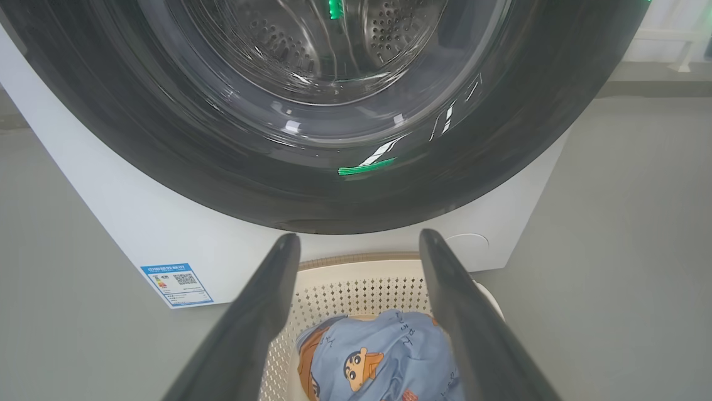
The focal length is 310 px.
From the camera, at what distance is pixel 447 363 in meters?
0.36

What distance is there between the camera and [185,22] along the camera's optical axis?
25.8cm

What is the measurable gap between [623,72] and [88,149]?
1.60 metres

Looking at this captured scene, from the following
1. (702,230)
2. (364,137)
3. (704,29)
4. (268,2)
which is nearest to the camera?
(268,2)

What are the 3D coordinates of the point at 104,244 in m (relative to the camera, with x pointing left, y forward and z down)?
(0.490, 0.615, 0.085)

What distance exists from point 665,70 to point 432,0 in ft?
4.87

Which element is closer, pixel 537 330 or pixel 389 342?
pixel 389 342

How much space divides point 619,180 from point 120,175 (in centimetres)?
98.7

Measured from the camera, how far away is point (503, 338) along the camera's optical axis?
6.6 cm

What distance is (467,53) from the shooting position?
0.28m

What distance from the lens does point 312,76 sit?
321 mm

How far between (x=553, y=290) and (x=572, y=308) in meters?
0.04

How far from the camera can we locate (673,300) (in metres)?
0.49

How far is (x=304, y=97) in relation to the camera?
32.5 cm

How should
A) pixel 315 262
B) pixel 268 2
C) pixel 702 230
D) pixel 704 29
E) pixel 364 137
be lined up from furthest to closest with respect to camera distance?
pixel 704 29 → pixel 702 230 → pixel 315 262 → pixel 364 137 → pixel 268 2

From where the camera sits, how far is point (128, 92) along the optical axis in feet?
0.83

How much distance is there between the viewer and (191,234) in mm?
393

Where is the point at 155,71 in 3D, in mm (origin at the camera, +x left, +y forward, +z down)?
(168, 256, -108)

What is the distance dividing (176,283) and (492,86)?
478 mm

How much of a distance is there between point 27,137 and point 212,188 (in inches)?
41.85

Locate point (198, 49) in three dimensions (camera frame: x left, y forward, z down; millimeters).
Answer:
(140, 272, -135)

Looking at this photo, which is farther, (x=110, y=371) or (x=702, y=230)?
(x=702, y=230)
